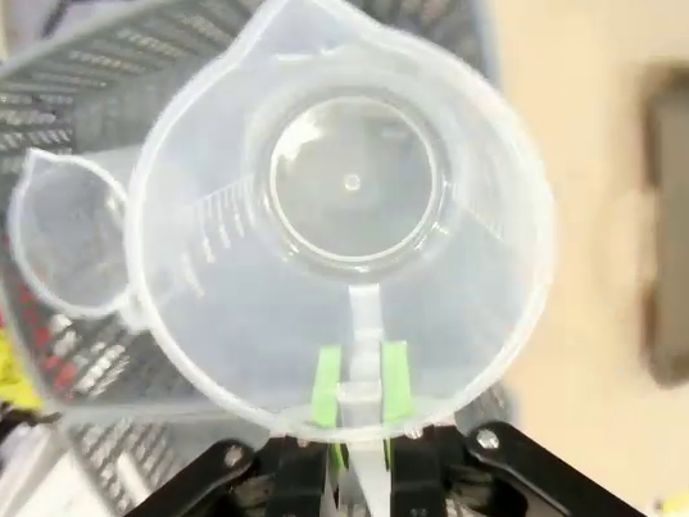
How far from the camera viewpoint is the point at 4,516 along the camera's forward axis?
112.8 centimetres

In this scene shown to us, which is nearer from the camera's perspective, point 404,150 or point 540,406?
point 404,150

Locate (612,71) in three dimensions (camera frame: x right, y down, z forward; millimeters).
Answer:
(205, -140, 293)

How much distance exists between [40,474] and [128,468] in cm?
157.2

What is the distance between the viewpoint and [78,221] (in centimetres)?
28.5

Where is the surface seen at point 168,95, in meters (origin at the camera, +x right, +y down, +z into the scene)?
(-0.129, -0.120, 0.312)

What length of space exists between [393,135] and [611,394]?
360mm

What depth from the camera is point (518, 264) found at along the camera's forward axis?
107 mm

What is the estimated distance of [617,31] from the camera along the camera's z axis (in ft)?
0.926

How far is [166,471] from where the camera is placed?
0.388 m

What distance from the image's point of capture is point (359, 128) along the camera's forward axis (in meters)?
0.186

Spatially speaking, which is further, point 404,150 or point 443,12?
point 443,12

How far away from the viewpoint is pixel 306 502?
8.4 centimetres

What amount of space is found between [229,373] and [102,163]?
172 millimetres

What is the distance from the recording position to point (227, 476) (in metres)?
0.094

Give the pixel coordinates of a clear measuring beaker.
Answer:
(339,204)

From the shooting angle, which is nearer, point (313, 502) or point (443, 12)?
point (313, 502)

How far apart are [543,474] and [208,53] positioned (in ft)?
1.045
